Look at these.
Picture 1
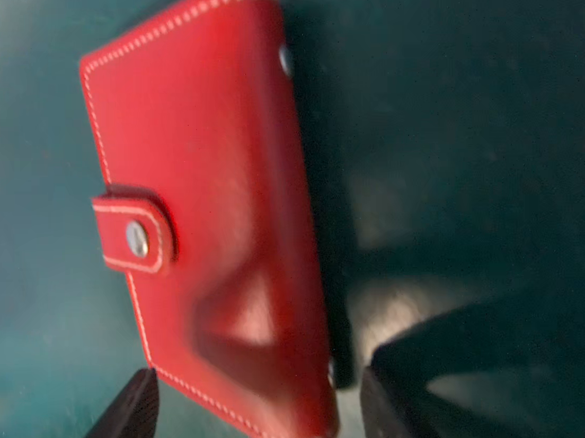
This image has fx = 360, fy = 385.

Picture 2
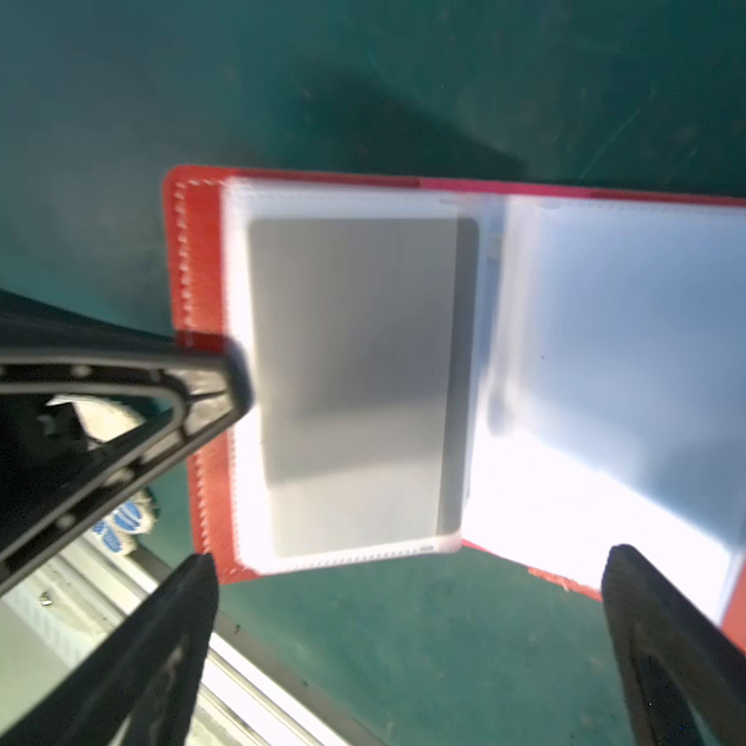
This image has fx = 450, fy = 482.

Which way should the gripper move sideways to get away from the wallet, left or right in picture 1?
right
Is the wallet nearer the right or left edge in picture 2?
right
